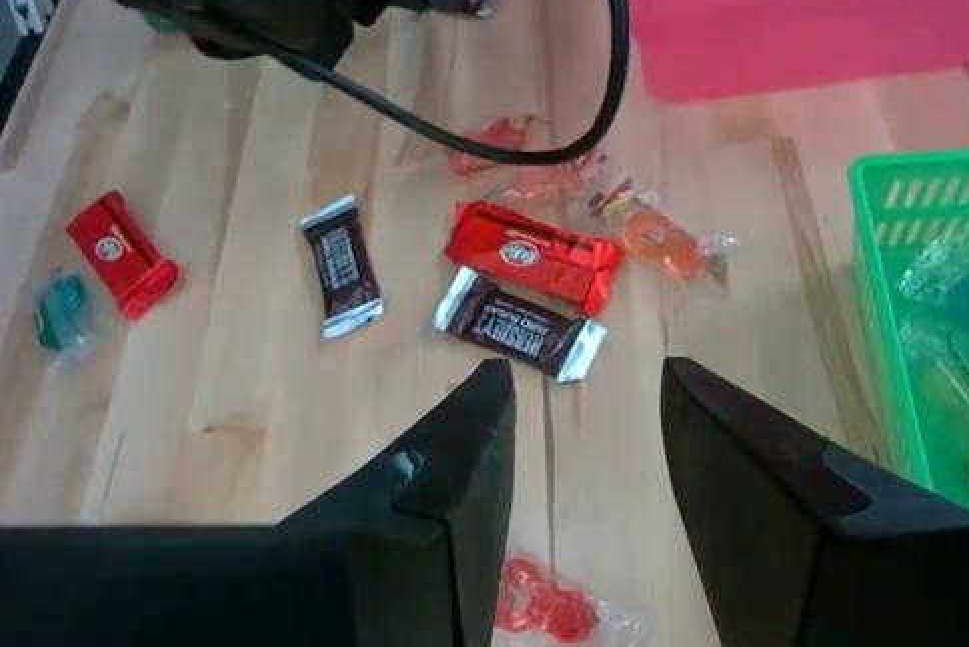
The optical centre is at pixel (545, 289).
### Give me the signed offset of the red candy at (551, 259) from the camera along each of the axes x forward, y right, z up, in cm.
(30.1, 0.4, 1.1)

### How is the dark wrapper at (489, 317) positioned relative to the camera? Give its x, y, z in cm, where the axes are x forward, y right, z up.
(30.1, -2.4, -1.5)

